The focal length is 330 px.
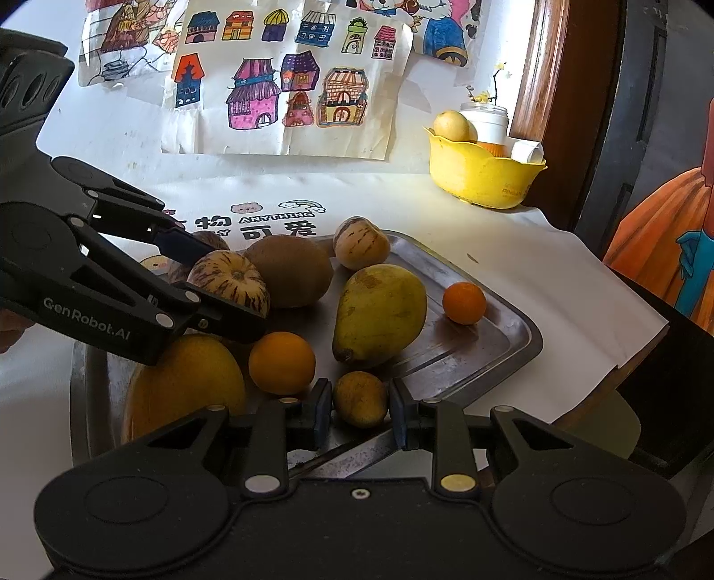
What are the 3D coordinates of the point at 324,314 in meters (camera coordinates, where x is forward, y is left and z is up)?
(0.228, 0.025, -0.004)

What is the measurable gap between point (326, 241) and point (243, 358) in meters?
0.15

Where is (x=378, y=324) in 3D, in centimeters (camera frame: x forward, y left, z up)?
(17.0, -0.9, -0.8)

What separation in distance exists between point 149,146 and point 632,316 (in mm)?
675

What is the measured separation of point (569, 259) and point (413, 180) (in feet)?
0.94

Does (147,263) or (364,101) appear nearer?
(147,263)

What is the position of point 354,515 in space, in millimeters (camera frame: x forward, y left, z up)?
(49, 1, -35)

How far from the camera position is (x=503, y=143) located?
0.43 meters

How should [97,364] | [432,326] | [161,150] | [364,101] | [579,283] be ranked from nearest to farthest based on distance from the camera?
[97,364] < [432,326] < [579,283] < [161,150] < [364,101]

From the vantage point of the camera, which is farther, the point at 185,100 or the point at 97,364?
the point at 185,100

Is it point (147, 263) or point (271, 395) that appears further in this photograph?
point (147, 263)

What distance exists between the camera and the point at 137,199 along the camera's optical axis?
15.7cm

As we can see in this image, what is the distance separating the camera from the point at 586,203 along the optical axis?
1.983 ft

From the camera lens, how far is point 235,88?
0.37 m

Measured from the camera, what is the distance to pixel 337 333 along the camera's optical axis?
173 millimetres

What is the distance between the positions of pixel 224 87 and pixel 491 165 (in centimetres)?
38.7

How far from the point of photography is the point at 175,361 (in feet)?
0.36

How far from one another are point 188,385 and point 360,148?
0.50 m

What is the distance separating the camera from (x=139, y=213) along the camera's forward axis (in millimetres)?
147

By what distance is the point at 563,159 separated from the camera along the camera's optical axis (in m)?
0.52

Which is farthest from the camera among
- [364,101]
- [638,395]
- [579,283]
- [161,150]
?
[638,395]

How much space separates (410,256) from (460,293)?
0.09 meters

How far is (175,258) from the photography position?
0.17 m
